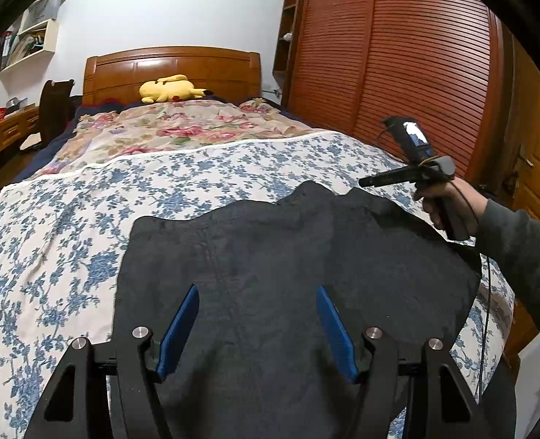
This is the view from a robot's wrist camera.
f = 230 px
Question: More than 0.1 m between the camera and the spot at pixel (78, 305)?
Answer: yes

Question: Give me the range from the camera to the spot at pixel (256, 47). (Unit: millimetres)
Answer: Depth: 1508 mm.

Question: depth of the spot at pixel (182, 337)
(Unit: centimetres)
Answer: Its depth is about 7.9 cm.

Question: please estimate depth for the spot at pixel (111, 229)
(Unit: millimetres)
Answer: 279 mm or so.

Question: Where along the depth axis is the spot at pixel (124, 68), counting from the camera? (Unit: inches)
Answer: About 43.3 in.

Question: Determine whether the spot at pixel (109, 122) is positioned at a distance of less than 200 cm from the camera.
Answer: yes

